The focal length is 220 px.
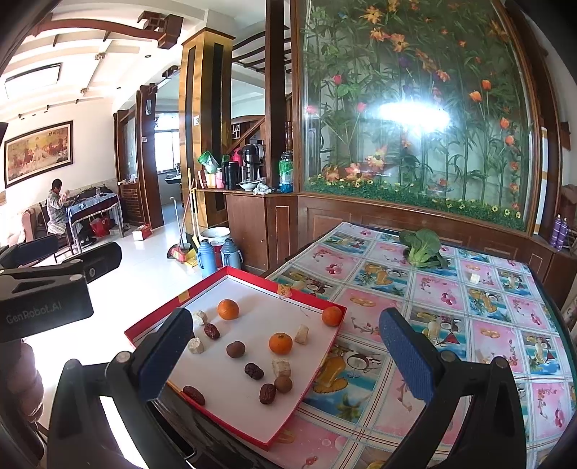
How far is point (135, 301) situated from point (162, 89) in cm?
406.1

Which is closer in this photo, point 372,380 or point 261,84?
point 372,380

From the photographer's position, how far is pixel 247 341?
30.6 centimetres

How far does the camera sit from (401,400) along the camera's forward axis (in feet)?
0.668

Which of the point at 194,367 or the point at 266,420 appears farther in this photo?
the point at 194,367

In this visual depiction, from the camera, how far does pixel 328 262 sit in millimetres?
558

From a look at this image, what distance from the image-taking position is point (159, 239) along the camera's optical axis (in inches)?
110.34

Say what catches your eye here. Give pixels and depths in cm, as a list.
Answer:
- shallow red-rimmed tray (155, 318): 30.5 cm
- table (468, 324): 29.9 cm
- green leafy vegetable (420, 249): 50.9 cm

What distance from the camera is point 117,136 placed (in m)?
3.228

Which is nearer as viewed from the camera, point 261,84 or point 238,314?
point 238,314

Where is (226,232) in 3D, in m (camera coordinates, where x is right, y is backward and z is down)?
(-0.544, -1.984, -0.100)

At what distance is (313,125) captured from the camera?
1459 mm

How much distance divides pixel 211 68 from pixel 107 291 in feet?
7.964

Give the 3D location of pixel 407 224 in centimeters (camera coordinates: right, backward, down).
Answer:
(77.9, -126.7, -12.1)

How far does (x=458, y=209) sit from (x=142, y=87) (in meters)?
4.322

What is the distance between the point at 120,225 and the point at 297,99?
129.04 inches

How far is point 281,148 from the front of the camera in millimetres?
1674

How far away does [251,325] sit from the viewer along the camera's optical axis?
338 millimetres
